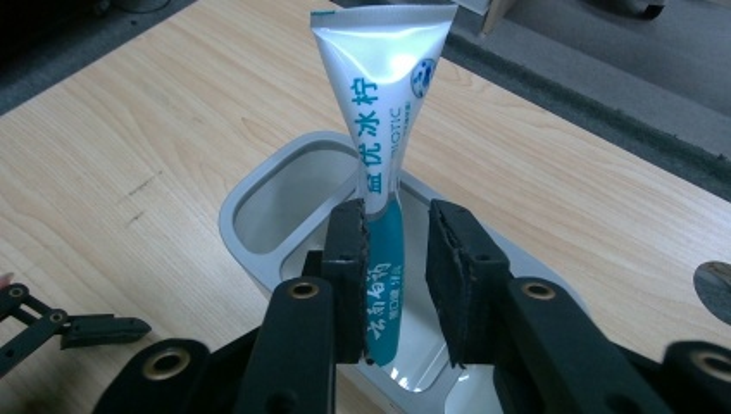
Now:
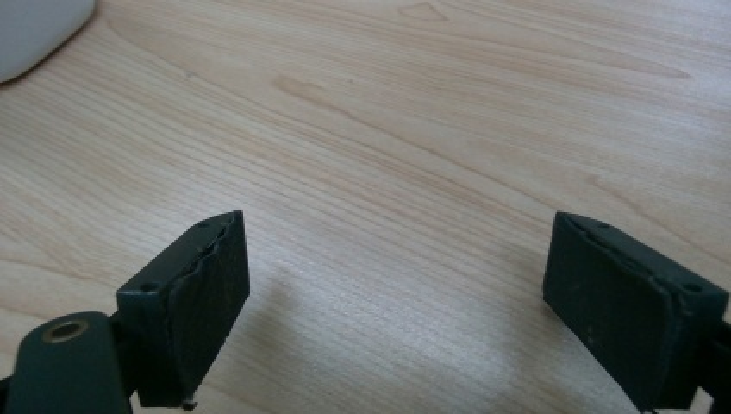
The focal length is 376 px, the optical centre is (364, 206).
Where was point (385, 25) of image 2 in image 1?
out of view
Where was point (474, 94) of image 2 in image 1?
out of view
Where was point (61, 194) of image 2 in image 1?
out of view
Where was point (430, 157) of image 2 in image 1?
out of view
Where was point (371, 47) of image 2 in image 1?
out of view
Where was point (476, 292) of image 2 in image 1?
out of view
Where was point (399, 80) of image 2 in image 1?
out of view
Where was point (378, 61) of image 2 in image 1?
out of view
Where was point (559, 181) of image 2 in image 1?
out of view
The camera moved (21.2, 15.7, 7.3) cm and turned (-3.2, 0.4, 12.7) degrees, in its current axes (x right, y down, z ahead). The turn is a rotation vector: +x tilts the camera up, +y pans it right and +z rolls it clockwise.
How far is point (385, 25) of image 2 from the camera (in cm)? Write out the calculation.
In image 1: out of view, so can't triangulate
Depth ≈ 15.6 cm
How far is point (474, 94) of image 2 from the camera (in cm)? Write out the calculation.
In image 1: out of view, so can't triangulate
Depth ≈ 13.7 cm
